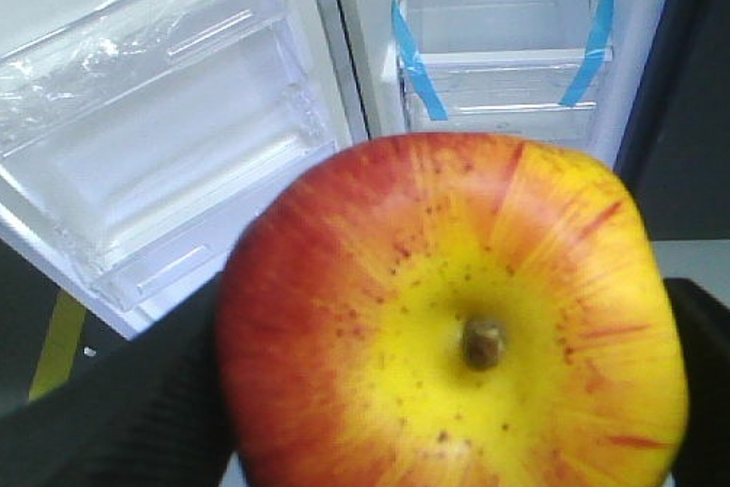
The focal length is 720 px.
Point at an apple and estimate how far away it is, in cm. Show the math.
Position in the image: (448, 343)
Edge pixels: (217, 325), (674, 325)
Apparent span = 674 - 217 = 457 px
True span ≈ 6.0 cm
Distance = focal length · true span / apparent span = 720 · 6.0 / 457 = 9.5 cm
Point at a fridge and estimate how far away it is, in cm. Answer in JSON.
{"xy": [234, 2], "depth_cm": 55.8}
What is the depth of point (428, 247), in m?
0.095
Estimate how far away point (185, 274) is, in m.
0.766
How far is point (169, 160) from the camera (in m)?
0.731
